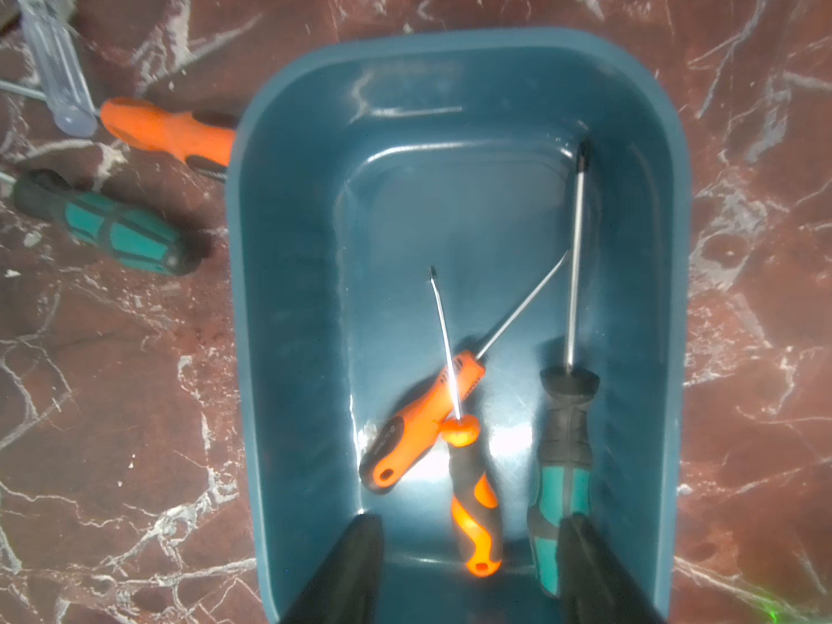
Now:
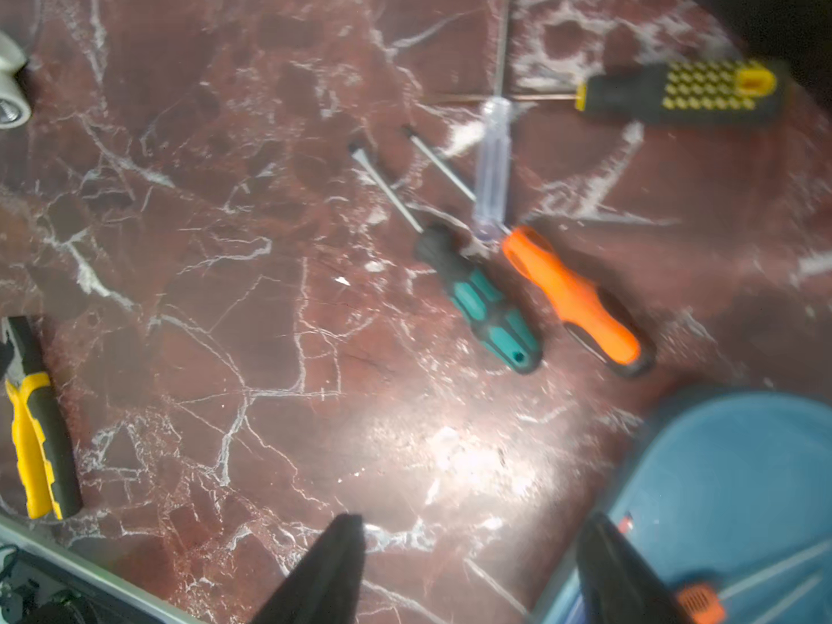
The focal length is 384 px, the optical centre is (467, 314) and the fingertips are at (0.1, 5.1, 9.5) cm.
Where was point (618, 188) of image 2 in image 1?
[196, 16]
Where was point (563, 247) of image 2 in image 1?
[174, 103]
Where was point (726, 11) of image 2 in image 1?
out of view
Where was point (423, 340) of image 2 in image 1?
[115, 283]
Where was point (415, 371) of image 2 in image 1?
[125, 320]
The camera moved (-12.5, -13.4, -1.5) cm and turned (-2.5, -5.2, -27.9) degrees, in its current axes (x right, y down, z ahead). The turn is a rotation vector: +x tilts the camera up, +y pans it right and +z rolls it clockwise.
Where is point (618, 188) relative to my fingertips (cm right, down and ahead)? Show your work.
Match in image 1: (196, 16)
Lens distortion: small
Corrected for the turn = (196, 16) rotated by (2.5, 5.2, 27.9) degrees = (405, -84)
Parallax in y = -84 - 188 = -272 px
Pixels from centre = -84 - 314 = -398 px
Depth = (focal length * move down - pixels from centre * move ahead) / parallax = (384 * (-13.4) - (-398) * (-1.5)) / (-272) = (-5145.6 - 597) / (-272) = -5742.6 / (-272) = 21.1 cm
Right of the camera: about 8.3 cm
Down from the camera: about -6.5 cm
From the fingertips = (right, down, depth) - fingertips = (8.3, -6.5, 21.1) - (0.1, 5.1, 9.5) = (8.2, -11.6, 11.6) cm
Would the fingertips close on that exact spot? no
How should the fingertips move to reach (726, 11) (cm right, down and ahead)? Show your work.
Match in image 1: out of view, so can't triangulate
Estimated depth: about 18.8 cm
Right of the camera: about 12.7 cm
Down from the camera: about -13.9 cm
From the fingertips = (right, down, depth) - fingertips = (12.7, -13.9, 18.8) - (0.1, 5.1, 9.5) = (12.6, -19.0, 9.3) cm
Would the fingertips close on that exact spot? no
